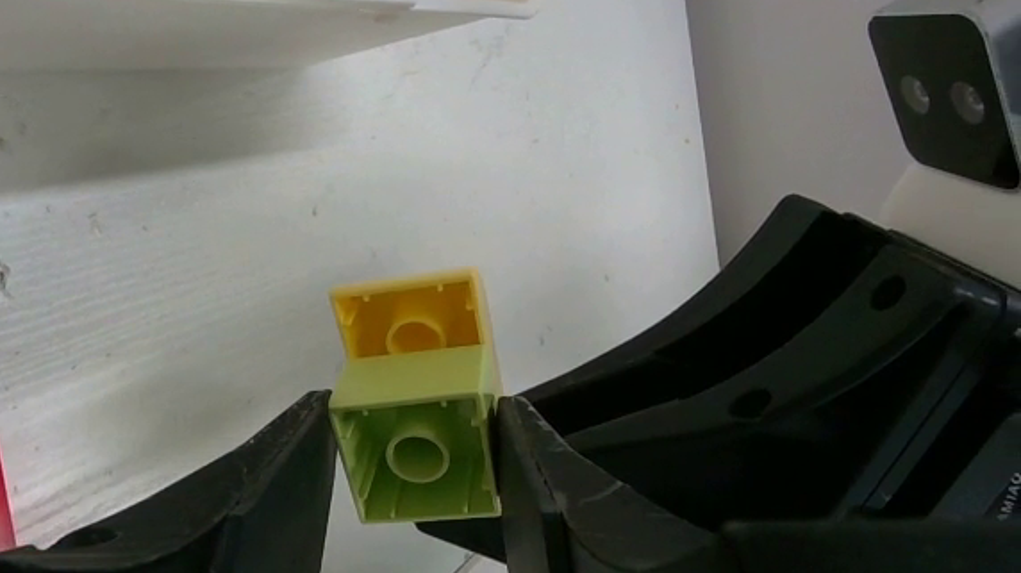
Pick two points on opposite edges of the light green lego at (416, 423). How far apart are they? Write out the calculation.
Real size ≈ 3.6 cm
Edge pixels: (409, 354), (426, 521)
Size in the image = √((426 − 409)² + (521 − 354)²) = 168 px
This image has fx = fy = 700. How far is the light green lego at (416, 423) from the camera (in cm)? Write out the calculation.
Distance from the camera = focal length × real size ÷ size in the image = 700 × 3.6 ÷ 168 = 15.0 cm
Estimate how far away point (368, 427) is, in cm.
14.8
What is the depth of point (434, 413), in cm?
14.5
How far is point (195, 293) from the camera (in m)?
0.221
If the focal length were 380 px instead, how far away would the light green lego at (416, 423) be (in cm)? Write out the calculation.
Distance from the camera = focal length × real size ÷ size in the image = 380 × 3.6 ÷ 168 = 8.1 cm
